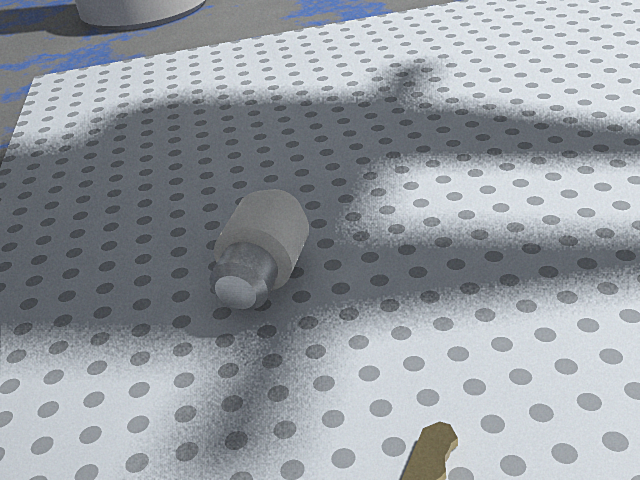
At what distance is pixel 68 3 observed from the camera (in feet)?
1.57

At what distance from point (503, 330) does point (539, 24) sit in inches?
8.53

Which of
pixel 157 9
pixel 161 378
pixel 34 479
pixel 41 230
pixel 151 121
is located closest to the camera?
pixel 34 479

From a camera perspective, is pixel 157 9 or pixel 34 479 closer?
pixel 34 479

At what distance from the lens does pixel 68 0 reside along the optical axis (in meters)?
0.49

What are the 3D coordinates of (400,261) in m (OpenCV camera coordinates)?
(0.024, 0.006, 0.210)

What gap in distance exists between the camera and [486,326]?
184mm

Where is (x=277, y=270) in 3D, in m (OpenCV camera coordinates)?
(-0.012, 0.008, 0.196)

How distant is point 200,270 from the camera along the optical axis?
0.22m

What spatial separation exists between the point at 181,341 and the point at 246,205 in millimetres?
42

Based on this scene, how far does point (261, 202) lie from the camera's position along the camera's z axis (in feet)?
0.66

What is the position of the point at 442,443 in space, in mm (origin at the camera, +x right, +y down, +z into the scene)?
(26, 43, 153)

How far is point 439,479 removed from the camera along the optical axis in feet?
0.48

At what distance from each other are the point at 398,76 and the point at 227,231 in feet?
0.50

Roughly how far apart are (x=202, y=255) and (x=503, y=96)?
0.469ft

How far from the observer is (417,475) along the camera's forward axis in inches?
5.79

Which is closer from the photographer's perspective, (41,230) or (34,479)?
(34,479)

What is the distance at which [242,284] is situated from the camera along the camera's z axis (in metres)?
0.19

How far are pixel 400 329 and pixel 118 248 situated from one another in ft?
0.33

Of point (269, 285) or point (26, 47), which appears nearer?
point (269, 285)

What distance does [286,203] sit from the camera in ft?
0.67

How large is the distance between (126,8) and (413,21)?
164mm

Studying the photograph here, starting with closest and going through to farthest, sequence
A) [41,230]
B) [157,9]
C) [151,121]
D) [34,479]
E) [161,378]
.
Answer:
[34,479]
[161,378]
[41,230]
[151,121]
[157,9]
